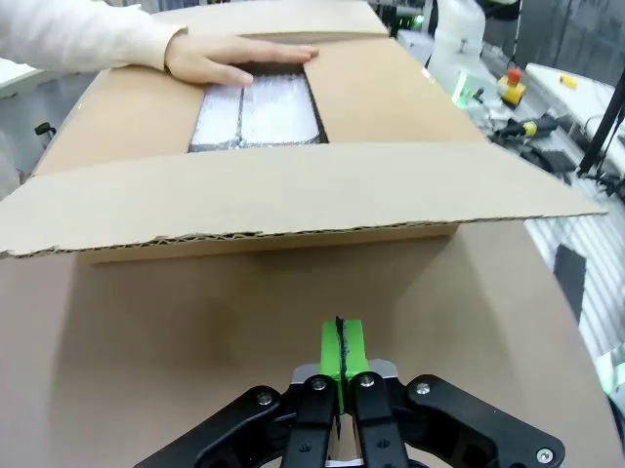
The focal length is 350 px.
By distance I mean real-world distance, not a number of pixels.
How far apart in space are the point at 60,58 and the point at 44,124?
1161 millimetres

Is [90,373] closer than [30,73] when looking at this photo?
Yes

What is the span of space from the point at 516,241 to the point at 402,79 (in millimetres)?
197

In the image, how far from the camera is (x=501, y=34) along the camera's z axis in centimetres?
295.1

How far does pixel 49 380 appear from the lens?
0.214 m

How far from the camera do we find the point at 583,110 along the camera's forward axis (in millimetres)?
716

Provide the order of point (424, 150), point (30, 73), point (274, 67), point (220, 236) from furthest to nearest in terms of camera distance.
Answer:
point (30, 73) → point (274, 67) → point (424, 150) → point (220, 236)

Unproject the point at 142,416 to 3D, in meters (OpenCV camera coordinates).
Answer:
(-0.118, 0.126, 0.208)

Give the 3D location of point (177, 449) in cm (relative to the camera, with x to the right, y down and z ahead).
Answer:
(-3.6, 5.7, 7.9)

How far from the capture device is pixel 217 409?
0.217 metres

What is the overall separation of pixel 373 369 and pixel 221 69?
1.051 feet

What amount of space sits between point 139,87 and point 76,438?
1.064 ft

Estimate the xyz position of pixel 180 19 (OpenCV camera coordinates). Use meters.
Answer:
(-0.172, -0.290, 0.385)

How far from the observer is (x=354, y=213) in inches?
4.62

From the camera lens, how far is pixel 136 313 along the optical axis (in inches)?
10.22

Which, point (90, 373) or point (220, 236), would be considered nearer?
point (220, 236)

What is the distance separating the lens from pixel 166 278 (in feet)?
0.926

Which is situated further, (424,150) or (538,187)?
(424,150)

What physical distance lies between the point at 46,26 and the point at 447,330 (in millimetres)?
526

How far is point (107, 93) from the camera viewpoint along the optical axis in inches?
11.53

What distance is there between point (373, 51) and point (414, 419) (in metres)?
0.381

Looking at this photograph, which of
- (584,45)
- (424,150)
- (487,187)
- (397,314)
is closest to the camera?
(487,187)

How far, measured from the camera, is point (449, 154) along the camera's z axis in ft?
0.651
